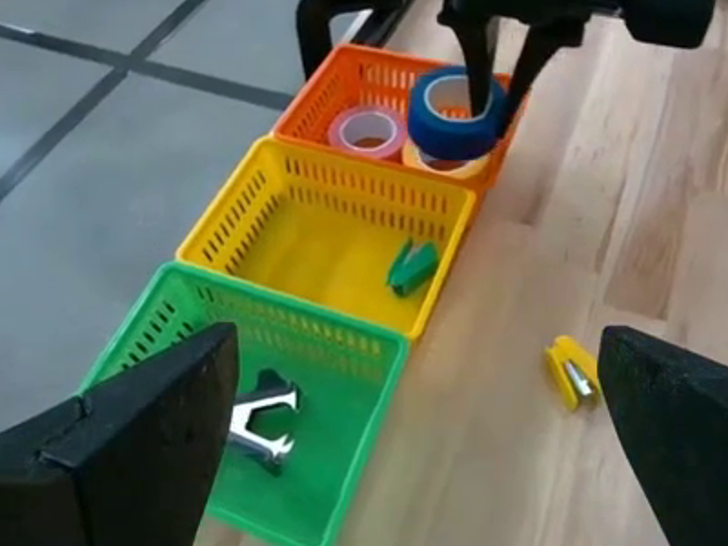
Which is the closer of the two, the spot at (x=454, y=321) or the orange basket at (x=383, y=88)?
the spot at (x=454, y=321)
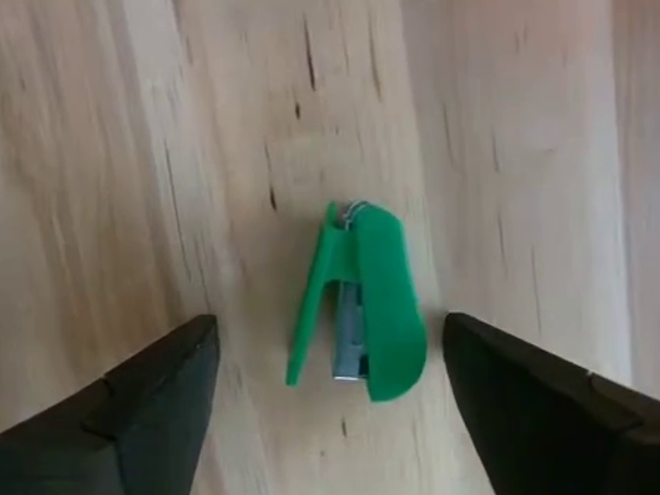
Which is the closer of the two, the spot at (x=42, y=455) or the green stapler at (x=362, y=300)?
the spot at (x=42, y=455)
